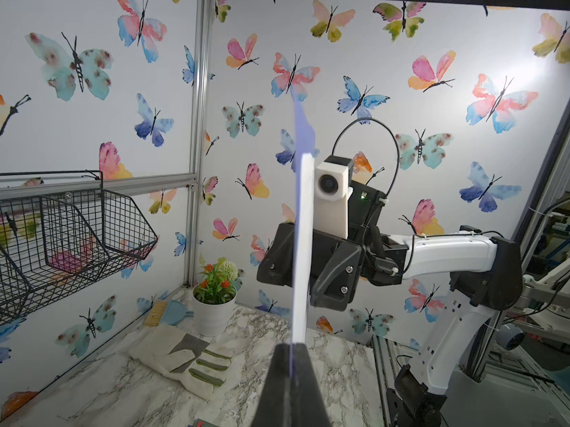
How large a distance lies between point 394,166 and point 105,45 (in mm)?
754

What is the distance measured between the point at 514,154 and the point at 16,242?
3.670 feet

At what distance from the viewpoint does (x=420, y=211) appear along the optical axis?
2.379 feet

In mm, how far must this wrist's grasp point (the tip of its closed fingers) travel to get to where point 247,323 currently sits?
767

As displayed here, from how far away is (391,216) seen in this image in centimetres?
74.8

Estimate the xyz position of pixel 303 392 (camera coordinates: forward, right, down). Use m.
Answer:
(0.067, 0.005, 0.048)

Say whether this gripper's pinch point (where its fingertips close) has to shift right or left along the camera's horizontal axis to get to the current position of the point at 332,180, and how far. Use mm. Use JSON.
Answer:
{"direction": "right", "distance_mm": 44}

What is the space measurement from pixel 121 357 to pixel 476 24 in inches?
46.86

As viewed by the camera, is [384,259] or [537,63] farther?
[537,63]

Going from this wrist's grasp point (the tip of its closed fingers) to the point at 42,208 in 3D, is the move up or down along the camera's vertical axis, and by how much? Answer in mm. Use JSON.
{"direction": "up", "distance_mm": 61}

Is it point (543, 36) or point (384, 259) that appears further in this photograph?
point (543, 36)

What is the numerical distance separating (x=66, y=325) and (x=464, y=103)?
111.2 centimetres

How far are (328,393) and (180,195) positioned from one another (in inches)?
28.13

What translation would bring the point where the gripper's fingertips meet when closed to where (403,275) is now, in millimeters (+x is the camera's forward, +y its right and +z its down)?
(255, 173, 33)

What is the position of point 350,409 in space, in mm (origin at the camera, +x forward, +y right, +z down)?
(575, 159, 447)

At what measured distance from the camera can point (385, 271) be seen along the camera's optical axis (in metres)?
0.318

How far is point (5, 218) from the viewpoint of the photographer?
38.9 centimetres

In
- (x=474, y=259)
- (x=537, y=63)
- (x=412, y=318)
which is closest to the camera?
(x=474, y=259)

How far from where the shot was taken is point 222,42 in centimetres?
75.8

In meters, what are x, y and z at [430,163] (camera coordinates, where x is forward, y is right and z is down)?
(0.695, 0.423, -0.135)

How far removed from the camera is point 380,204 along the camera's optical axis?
0.306 m

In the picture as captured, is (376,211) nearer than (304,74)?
Yes

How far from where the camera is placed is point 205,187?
875mm

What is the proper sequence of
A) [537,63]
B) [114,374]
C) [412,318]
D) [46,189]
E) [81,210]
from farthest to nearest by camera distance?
[412,318] > [537,63] > [114,374] > [81,210] > [46,189]

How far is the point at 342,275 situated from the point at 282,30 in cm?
74.7

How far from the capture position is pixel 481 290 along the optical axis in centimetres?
40.4

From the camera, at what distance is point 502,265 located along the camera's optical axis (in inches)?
15.14
